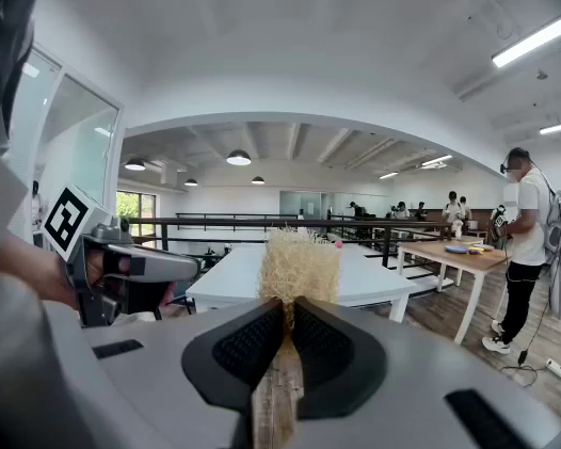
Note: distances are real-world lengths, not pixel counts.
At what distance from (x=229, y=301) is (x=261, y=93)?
1.962 meters

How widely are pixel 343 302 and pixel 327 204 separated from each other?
552.8 centimetres

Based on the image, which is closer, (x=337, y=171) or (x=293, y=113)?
(x=293, y=113)

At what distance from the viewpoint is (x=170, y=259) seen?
0.151m

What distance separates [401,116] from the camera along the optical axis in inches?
59.80

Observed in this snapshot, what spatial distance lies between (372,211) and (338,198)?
1498 millimetres

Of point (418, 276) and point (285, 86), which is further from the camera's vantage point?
point (418, 276)

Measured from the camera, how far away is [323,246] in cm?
12.1

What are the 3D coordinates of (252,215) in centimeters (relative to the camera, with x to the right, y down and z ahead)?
(-103.5, -31.0, 585.8)

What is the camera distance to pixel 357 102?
4.948 ft

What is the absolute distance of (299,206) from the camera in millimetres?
5779

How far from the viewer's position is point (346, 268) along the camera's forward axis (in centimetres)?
87.6

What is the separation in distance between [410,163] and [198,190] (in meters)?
7.816

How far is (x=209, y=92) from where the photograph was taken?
146.9 centimetres

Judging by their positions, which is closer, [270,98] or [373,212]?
[270,98]

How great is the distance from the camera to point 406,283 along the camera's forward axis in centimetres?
63.6

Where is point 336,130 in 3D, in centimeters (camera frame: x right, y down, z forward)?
(167.5, -286.5, 429.7)

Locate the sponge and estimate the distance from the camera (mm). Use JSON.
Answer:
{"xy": [299, 266], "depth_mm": 114}
